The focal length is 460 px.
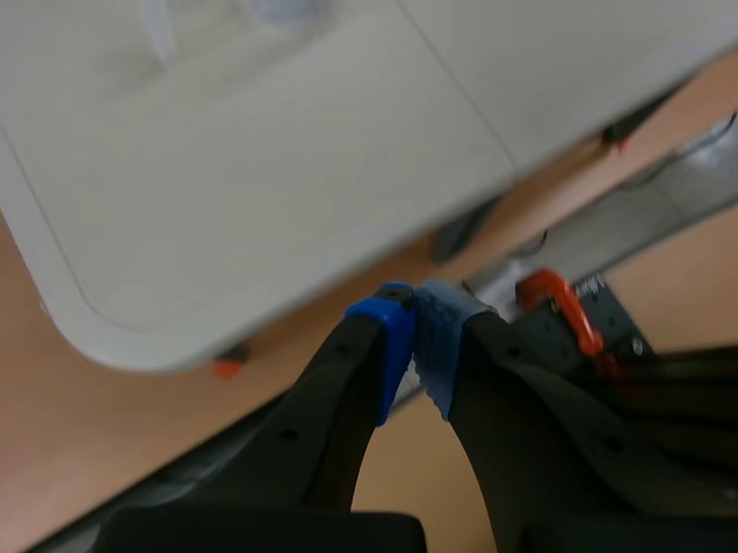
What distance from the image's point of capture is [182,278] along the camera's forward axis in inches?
10.13

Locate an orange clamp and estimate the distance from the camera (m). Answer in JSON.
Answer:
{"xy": [572, 308], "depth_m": 0.444}

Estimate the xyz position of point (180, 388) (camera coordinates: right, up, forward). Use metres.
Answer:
(-0.192, -0.115, 0.461)

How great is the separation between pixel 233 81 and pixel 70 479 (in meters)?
0.412

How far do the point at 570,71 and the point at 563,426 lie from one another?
284 millimetres

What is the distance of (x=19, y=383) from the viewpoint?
1.501 ft

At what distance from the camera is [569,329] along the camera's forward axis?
457mm

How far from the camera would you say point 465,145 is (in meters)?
0.277

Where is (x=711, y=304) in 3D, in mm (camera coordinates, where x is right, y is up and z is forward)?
(362, -30, 474)

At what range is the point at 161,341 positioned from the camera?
249 millimetres

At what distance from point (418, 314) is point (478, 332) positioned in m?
0.029

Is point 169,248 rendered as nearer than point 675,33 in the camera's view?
Yes

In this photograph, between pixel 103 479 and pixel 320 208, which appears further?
pixel 103 479

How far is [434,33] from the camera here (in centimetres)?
29.4

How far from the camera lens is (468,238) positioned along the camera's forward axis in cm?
42.8

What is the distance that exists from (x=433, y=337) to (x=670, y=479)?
0.064 metres

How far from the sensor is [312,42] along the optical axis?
0.958ft

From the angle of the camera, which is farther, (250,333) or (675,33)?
(675,33)
